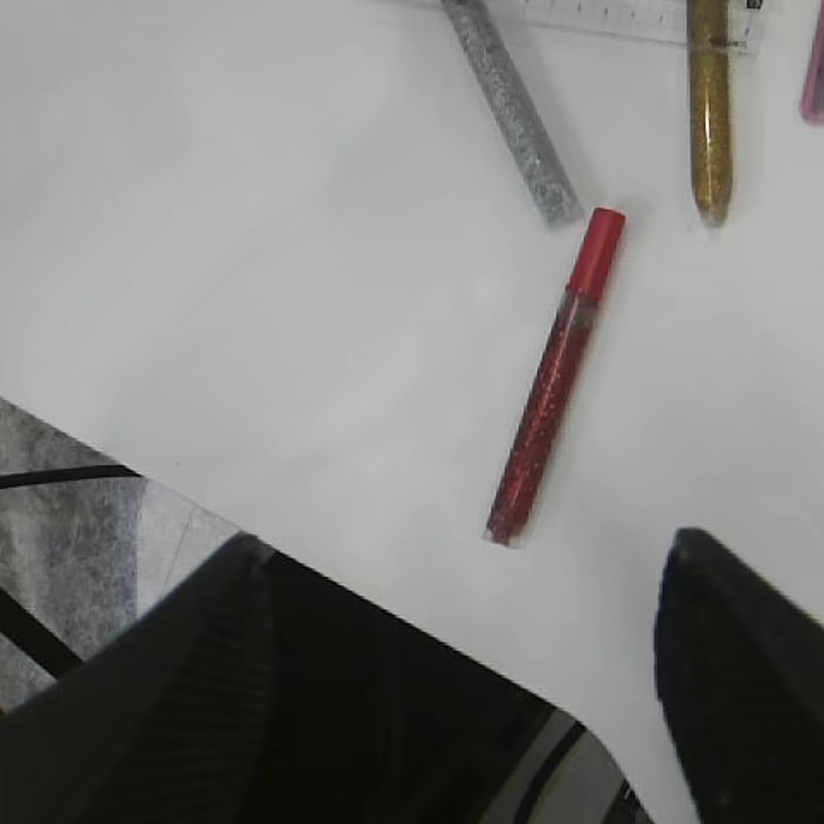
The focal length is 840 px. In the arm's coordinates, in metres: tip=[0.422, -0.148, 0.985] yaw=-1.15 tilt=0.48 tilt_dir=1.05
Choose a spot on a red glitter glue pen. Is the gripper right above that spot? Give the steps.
Red glitter glue pen: at (575, 318)
Going straight down, the gripper lands at: (606, 423)
Offset right in the image: about -0.011 m
Offset up in the image: about 0.040 m
Image right, in the arm's axes = (cos(yaw), sin(yaw)) = (cos(-1.15), sin(-1.15)) = (0.408, -0.913)
Image up, in the arm's axes = (-sin(yaw), cos(yaw)) = (0.913, 0.408)
Move = offset right * image right + offset up * image up = -0.011 * (0.408, -0.913) + 0.040 * (0.913, 0.408) = (0.032, 0.026) m
New position = tip + move = (0.422, -0.148) + (0.032, 0.026) = (0.454, -0.122) m
Distance to move = sqrt(0.032^2 + 0.026^2) = 0.041 m
Lined up (within 0.02 m)? 0.041 >= 0.02, so no
